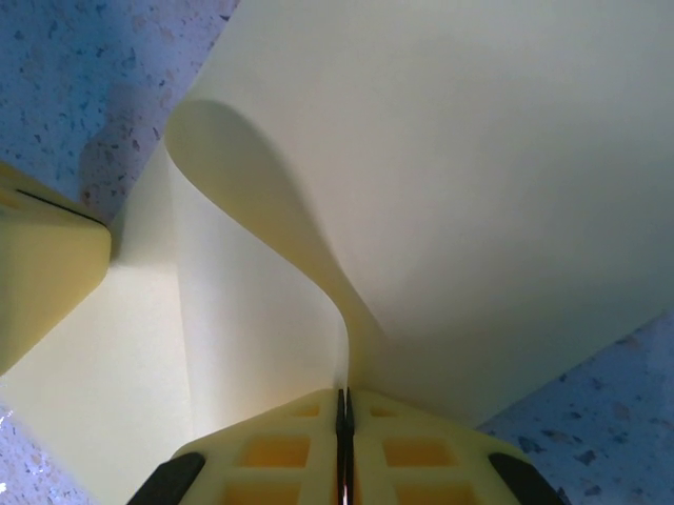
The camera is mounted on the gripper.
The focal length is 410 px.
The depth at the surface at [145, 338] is 4.6 inches.
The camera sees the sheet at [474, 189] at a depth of 3.0 inches.
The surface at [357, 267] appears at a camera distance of 3.4 inches.
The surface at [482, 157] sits 2.9 inches from the camera.
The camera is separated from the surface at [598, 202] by 2.7 inches.
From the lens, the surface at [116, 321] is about 4.7 inches away.
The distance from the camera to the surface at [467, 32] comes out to 2.8 inches.
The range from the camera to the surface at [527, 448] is 3.2 inches.
